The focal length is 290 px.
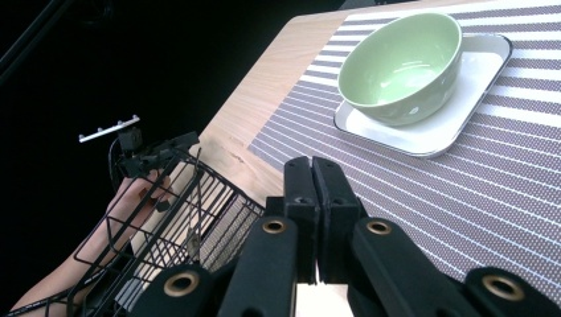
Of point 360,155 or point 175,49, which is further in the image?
point 175,49

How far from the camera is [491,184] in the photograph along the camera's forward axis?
0.23 metres

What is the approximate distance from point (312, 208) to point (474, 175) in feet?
0.76

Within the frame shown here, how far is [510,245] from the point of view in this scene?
0.21m

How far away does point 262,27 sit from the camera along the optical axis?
1.28 m

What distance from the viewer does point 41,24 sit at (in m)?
0.83

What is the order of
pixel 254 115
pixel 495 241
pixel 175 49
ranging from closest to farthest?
pixel 495 241, pixel 254 115, pixel 175 49

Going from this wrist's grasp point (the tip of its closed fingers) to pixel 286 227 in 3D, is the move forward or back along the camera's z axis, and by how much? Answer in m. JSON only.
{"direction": "back", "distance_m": 0.042}

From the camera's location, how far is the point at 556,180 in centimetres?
21.0

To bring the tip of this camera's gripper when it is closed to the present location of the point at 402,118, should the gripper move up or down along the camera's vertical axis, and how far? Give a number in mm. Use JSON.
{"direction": "up", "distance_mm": 46}

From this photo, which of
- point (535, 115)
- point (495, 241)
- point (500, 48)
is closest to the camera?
point (495, 241)

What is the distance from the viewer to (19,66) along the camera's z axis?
838 mm

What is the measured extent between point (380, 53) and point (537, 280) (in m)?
0.26

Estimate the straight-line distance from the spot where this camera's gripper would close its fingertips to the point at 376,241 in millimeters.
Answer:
51

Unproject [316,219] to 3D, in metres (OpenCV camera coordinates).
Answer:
(0.010, 0.017, 0.079)

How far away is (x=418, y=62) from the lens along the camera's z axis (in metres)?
0.32

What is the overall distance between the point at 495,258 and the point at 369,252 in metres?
0.21

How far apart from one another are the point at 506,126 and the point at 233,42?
1.14 metres

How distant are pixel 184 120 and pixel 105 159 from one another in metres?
0.33

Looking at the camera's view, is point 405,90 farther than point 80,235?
No

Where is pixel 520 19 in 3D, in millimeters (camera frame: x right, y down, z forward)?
(251, -145, 298)

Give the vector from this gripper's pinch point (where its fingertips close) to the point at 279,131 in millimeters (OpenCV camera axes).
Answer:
(-9, -49, 345)

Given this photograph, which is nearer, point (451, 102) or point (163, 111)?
point (451, 102)

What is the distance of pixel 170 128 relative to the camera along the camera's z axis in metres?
1.17

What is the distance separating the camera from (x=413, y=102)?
0.26 m

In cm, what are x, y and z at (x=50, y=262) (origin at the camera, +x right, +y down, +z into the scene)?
(-90.9, 41.3, 113.2)

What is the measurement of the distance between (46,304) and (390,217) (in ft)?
1.70
